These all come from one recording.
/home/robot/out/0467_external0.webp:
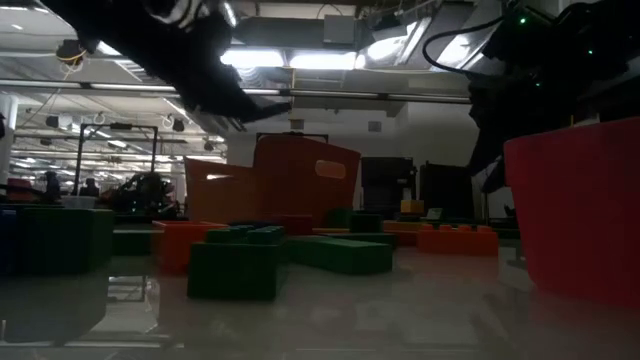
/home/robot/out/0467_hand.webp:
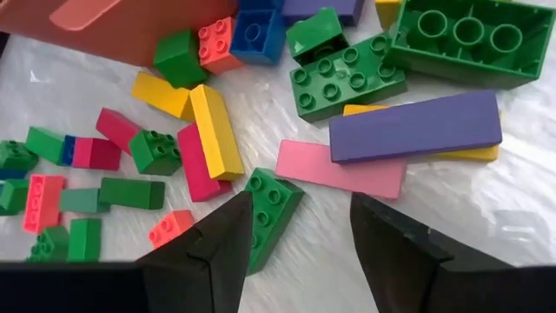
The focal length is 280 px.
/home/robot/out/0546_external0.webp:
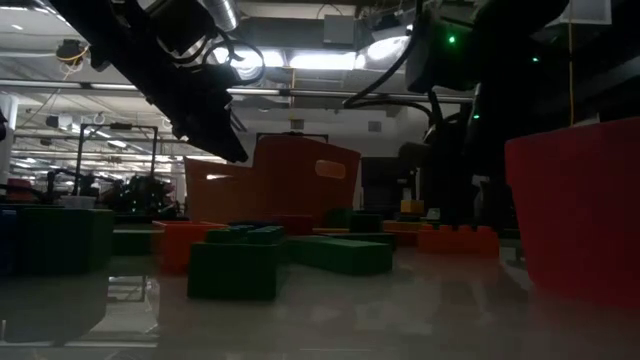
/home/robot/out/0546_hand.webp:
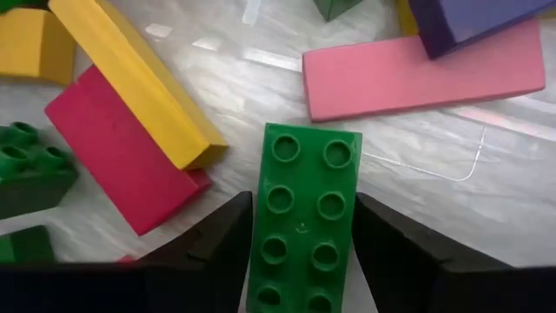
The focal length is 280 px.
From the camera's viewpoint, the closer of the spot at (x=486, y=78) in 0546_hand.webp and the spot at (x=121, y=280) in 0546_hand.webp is the spot at (x=121, y=280) in 0546_hand.webp.
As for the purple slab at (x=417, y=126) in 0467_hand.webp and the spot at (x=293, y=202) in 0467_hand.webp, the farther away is the spot at (x=293, y=202) in 0467_hand.webp.
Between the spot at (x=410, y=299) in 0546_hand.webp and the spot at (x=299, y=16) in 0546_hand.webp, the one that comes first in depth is the spot at (x=410, y=299) in 0546_hand.webp.
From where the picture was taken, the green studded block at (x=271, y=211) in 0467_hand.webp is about 178 millimetres away.
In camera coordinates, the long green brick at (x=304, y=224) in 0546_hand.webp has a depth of 92 millimetres.
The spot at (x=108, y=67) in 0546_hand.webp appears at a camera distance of 93 millimetres.
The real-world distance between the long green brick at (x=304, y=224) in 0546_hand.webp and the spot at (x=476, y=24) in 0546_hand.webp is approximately 75 millimetres.
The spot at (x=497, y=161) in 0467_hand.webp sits 140 millimetres from the camera.
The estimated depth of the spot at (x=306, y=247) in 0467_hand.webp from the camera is 184 millimetres.
